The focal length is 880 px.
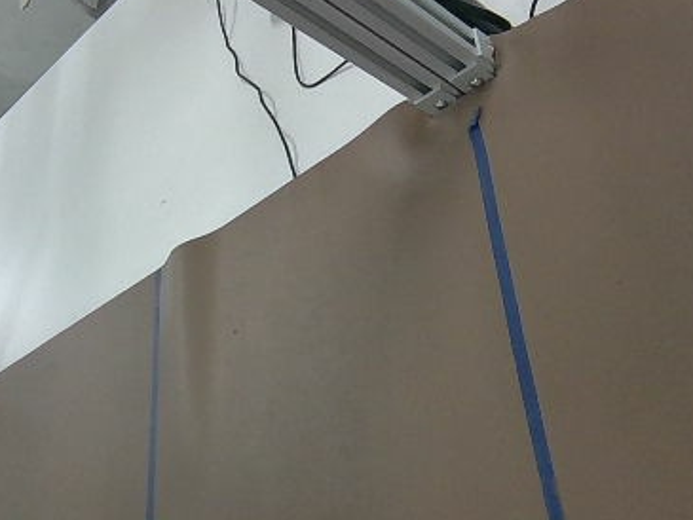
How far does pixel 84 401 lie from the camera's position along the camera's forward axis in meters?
0.919

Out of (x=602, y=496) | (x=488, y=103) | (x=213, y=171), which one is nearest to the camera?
(x=602, y=496)

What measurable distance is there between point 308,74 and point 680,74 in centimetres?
53.9

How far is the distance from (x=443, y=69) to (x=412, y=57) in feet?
0.086

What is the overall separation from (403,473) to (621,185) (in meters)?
0.232

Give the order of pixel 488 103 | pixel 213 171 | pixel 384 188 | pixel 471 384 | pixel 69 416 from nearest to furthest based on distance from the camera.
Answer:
pixel 471 384 < pixel 488 103 < pixel 384 188 < pixel 69 416 < pixel 213 171

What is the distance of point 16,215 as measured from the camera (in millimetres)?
1494

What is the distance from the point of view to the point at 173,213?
1.116 meters

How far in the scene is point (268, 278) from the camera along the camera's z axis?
29.69 inches

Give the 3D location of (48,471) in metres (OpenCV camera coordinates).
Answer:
(-0.314, 0.222, 0.930)

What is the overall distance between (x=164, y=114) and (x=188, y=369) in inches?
20.78

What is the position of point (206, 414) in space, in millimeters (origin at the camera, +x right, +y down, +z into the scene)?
(-121, 133, 761)

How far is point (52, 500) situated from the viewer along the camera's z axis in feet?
2.972

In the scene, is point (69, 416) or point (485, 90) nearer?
point (485, 90)

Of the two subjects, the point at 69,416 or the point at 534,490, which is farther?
the point at 69,416

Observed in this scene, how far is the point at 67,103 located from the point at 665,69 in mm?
1179

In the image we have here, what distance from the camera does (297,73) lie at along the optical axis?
3.311ft

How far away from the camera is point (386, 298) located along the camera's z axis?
25.36 inches

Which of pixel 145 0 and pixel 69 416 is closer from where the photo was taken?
pixel 69 416

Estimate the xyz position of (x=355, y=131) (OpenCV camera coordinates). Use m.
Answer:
(0.010, -0.132, 0.897)

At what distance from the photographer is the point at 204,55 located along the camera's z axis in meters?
1.188

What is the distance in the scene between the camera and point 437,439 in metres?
0.575

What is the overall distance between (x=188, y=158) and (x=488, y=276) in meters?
0.641
